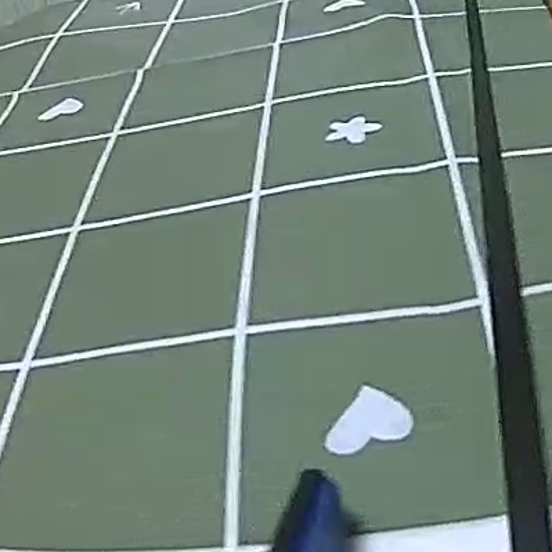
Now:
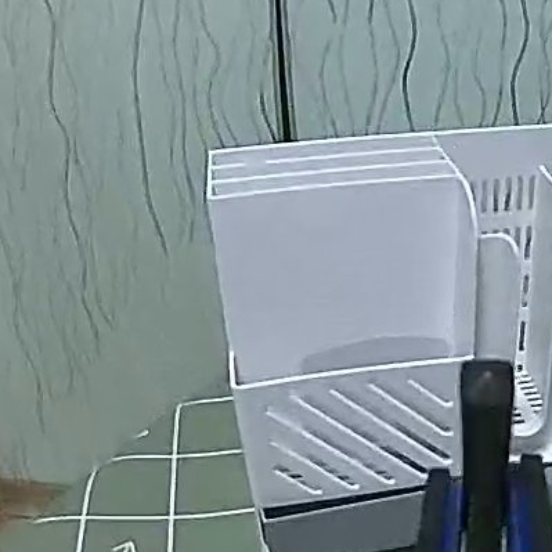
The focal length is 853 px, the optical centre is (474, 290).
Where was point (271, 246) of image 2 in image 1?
out of view
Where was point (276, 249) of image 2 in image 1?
out of view
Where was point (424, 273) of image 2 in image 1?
out of view
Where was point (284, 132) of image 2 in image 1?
out of view
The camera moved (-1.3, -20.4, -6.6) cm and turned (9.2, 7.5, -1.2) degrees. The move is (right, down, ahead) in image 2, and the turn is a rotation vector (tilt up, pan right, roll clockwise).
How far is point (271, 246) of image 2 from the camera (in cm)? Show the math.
Match in image 1: out of view, so can't triangulate
Depth by eye ≈ 34.0 cm
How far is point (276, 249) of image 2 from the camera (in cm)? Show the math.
Match in image 1: out of view, so can't triangulate
Depth by eye ≈ 34.1 cm
